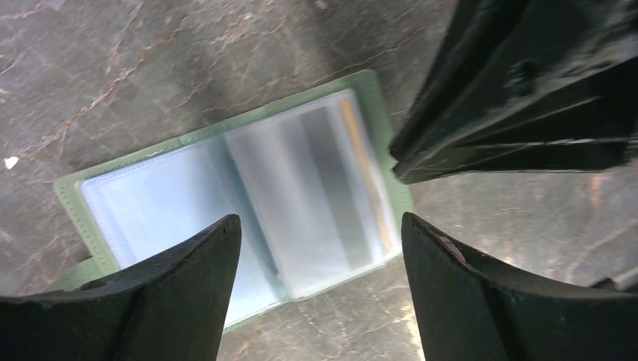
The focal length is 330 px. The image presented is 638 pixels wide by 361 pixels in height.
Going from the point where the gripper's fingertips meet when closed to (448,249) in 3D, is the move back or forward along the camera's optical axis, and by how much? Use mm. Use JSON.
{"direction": "back", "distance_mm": 51}

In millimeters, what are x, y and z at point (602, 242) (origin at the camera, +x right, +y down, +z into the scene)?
(187, 41, 216)

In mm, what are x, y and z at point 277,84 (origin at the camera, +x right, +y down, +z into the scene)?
(-23, -48, 162)

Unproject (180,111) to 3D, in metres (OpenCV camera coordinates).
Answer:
(-0.069, -0.034, 0.157)

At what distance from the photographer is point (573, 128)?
10.1cm

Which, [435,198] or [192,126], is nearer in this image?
[192,126]

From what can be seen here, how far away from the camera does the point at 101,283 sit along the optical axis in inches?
2.98

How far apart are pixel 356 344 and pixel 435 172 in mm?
124

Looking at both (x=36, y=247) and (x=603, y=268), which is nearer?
(x=36, y=247)

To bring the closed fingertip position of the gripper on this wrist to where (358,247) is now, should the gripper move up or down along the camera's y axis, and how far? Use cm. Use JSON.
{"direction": "down", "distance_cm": 1.9}

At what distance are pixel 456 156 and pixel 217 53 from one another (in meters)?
0.118

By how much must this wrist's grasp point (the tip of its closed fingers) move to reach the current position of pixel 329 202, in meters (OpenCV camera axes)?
(0.005, -0.007, 0.028)

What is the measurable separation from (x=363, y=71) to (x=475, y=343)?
0.435ft

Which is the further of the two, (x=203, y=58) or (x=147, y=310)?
(x=203, y=58)

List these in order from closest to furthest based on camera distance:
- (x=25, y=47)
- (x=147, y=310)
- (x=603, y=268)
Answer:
(x=147, y=310) → (x=25, y=47) → (x=603, y=268)

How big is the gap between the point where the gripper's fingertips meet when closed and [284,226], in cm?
3.3

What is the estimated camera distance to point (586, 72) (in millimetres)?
69

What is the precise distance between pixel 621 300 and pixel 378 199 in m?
0.141

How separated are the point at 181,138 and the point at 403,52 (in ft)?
0.397

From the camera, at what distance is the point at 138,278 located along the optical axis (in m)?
0.078

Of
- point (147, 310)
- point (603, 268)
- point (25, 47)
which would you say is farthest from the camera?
point (603, 268)

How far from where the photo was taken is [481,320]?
7.3 centimetres

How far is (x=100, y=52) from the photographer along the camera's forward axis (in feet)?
0.479

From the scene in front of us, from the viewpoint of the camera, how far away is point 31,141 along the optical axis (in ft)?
0.486

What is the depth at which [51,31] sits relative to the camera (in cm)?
14.1

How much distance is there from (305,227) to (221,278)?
66mm

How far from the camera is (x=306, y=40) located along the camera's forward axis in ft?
0.525
